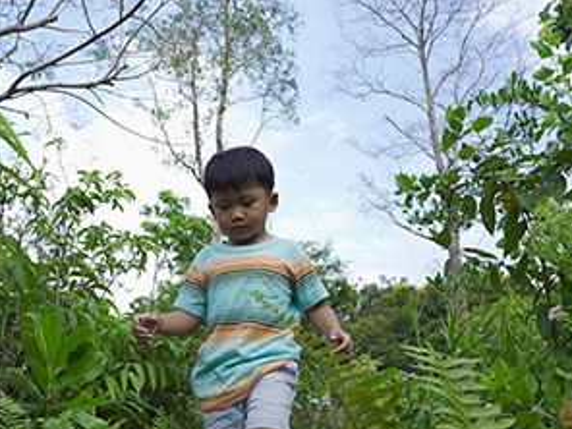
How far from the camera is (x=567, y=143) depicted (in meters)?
2.62

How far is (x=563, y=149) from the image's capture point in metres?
2.60

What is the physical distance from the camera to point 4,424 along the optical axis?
116 inches

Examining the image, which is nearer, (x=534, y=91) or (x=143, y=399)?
(x=534, y=91)

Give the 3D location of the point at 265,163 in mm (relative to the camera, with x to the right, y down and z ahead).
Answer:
(-76, -182, 3513)

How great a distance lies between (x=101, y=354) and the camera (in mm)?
4253

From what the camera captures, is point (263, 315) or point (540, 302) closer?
point (540, 302)

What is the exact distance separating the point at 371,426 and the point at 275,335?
1890mm

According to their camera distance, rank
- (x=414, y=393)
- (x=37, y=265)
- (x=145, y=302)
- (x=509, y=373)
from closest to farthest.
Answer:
(x=509, y=373), (x=414, y=393), (x=37, y=265), (x=145, y=302)

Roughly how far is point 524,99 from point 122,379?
2.55 metres

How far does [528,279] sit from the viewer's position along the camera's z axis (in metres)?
2.63

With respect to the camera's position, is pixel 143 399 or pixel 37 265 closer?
pixel 37 265

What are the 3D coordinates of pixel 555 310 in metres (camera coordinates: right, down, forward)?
(0.54, 0.20, 2.01)

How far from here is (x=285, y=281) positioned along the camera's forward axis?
3.47m

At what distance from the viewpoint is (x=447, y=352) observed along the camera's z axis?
395cm

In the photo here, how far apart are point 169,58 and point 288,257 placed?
19399 mm

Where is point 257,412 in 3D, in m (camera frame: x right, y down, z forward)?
(-0.09, 0.63, 3.08)

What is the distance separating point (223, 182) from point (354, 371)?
207 centimetres

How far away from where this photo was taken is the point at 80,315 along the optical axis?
4646mm

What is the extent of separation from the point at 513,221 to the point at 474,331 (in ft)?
3.05

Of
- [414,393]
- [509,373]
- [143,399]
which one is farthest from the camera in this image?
[143,399]

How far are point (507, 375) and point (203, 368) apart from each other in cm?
146

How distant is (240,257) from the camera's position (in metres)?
3.48
